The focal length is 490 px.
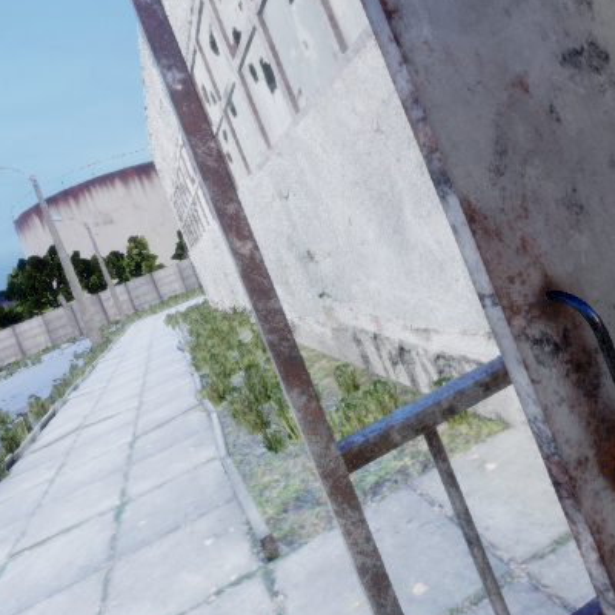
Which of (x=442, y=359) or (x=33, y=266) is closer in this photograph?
(x=442, y=359)

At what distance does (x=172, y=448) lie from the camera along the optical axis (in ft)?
18.8

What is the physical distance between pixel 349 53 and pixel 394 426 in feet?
9.14

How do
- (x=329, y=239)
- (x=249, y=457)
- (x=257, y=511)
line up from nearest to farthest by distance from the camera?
(x=257, y=511), (x=249, y=457), (x=329, y=239)

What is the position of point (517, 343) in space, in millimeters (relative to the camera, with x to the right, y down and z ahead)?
(430, 66, 1061)

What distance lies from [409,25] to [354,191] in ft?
10.4

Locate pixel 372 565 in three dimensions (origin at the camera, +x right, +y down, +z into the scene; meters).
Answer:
(0.18, 0.72, 1.54)

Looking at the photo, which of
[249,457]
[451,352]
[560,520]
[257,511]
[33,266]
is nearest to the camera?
[560,520]

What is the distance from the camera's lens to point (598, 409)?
3.79 feet

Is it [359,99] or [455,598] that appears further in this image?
[359,99]

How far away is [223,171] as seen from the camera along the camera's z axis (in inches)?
53.7

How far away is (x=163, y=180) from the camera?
20610 millimetres

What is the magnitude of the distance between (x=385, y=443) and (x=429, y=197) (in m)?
2.04

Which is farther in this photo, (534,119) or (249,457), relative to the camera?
(249,457)

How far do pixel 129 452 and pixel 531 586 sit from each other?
5008mm

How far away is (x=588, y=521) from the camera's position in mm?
1120

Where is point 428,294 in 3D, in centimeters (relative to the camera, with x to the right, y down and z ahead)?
(89, -12, 373)

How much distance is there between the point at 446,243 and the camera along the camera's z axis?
3.22 meters

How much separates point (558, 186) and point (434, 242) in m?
2.22

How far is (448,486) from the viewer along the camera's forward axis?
163cm

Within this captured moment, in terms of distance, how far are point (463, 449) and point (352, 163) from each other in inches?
87.9

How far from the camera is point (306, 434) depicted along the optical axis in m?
1.47

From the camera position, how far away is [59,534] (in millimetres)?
4625
